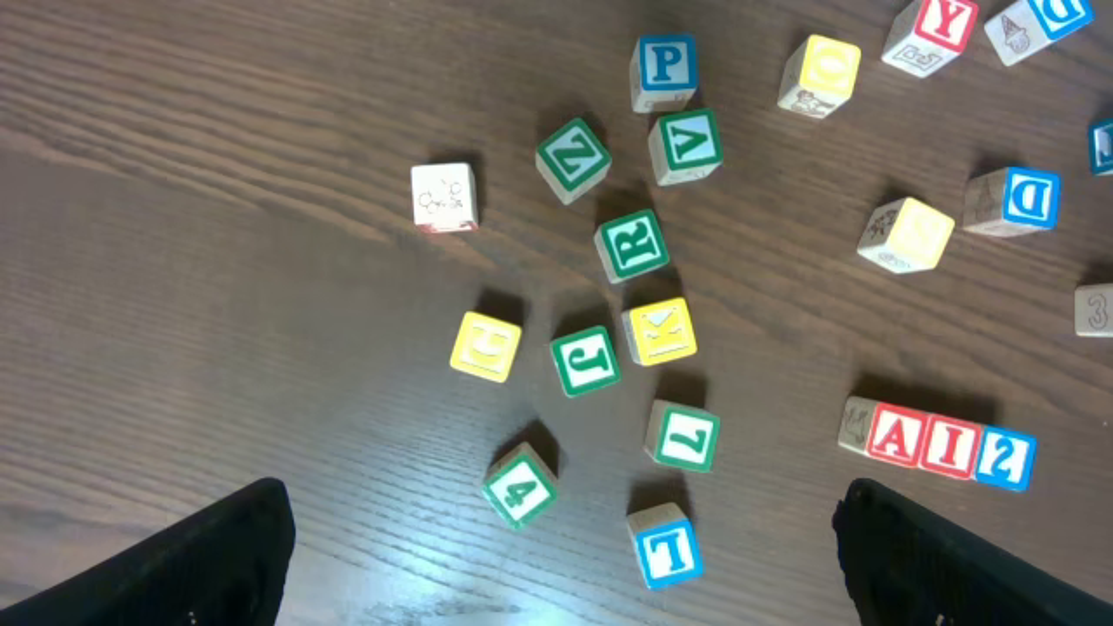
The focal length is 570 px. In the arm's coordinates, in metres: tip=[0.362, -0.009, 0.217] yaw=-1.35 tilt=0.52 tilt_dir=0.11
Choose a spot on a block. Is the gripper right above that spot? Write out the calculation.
Block: at (896, 433)
Where the gripper would land: (534, 397)
Gap right in the picture ~ 0.190 m
Gap up in the picture ~ -0.017 m
Picture right, in the arm's axes = (cos(yaw), sin(yaw)) = (cos(-1.35), sin(-1.35)) = (0.219, -0.976)
Picture up, in the arm's axes = (-sin(yaw), cos(yaw)) = (0.976, 0.219)
Move = gap right * picture right + gap up * picture up = 0.190 * (0.219, -0.976) + (-0.017) * (0.976, 0.219) = (0.025, -0.189) m
Target = tip + move = (0.362, -0.009) + (0.025, -0.189) = (0.387, -0.198) m
Length of the move = sqrt(0.025**2 + (-0.189)**2) = 0.191 m
Lined up (within 0.02 m)? 0.191 >= 0.02, so no
